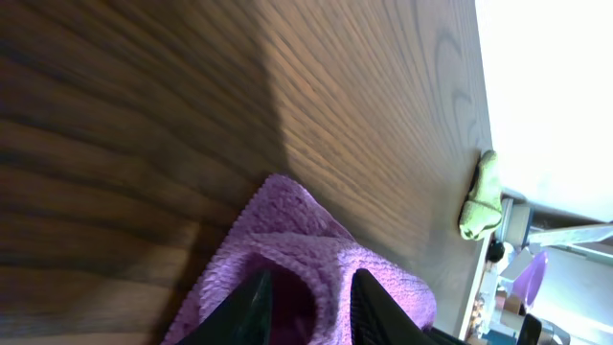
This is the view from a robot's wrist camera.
the cloth near <286, 220> approach-axis distance ahead of gripper	1.8 inches
the cloth near <286, 220> sideways distance from gripper	0.4 inches to the left
